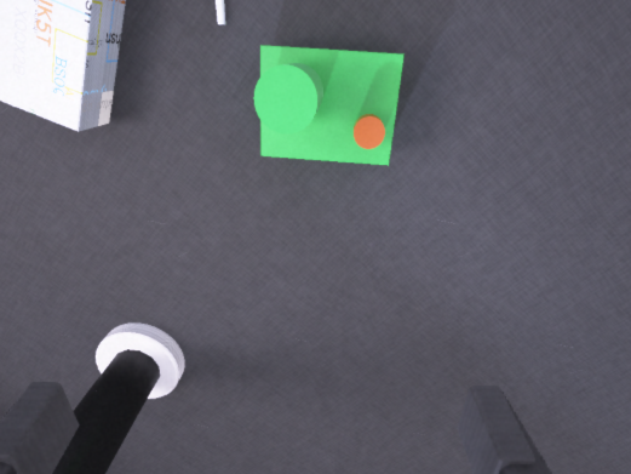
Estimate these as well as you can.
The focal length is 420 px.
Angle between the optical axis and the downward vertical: 23°
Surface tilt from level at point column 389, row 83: 0°
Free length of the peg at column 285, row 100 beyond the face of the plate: 2 inches
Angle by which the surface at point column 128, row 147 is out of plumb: 90°
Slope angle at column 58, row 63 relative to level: 0°
